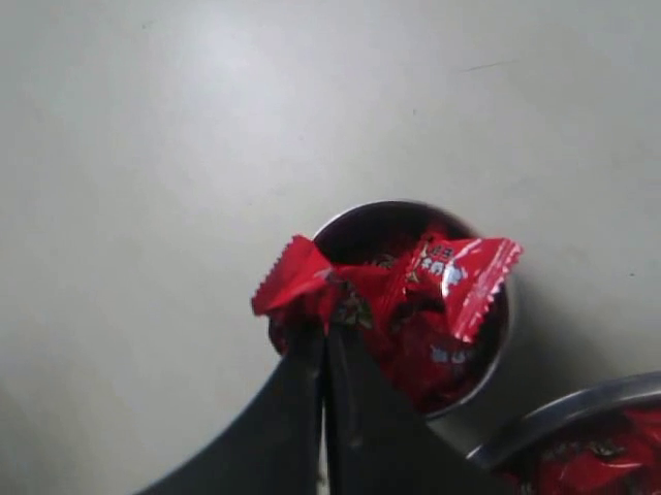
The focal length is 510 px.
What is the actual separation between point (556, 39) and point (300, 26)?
124 mm

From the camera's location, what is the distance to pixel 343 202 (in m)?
0.245

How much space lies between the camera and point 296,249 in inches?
4.53

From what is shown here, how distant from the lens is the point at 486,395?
213 mm

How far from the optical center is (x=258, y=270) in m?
0.254

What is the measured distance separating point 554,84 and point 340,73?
3.88 inches

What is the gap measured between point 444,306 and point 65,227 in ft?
0.794

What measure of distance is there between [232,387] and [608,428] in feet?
0.527

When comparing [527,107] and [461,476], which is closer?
[461,476]

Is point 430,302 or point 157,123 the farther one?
point 157,123

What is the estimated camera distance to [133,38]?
301mm

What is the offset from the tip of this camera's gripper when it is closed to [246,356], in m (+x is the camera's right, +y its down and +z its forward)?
(-0.040, 0.032, 0.129)

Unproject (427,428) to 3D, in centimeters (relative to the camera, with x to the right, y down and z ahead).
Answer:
(1.5, 3.0, 7.6)

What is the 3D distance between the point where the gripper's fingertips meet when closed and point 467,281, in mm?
45

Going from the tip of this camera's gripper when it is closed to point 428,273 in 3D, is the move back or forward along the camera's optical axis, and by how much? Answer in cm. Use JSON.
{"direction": "forward", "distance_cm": 2.6}

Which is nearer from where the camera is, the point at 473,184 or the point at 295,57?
the point at 473,184

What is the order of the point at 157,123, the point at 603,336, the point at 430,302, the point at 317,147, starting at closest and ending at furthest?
the point at 430,302 < the point at 603,336 < the point at 317,147 < the point at 157,123

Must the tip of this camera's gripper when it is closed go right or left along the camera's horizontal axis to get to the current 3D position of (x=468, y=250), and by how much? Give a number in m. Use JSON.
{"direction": "right", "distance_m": 0.039}

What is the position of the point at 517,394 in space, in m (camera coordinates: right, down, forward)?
(0.077, 0.069, 0.209)

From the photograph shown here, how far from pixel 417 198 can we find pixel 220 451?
0.180 meters

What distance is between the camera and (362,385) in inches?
3.46

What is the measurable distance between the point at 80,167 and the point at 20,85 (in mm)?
79

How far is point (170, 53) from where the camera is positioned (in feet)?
0.954

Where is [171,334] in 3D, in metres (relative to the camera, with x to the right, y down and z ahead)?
(-0.081, 0.057, 0.264)

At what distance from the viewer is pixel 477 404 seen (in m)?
0.213

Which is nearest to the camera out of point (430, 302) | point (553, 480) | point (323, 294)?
point (323, 294)

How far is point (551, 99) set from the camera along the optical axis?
0.726ft
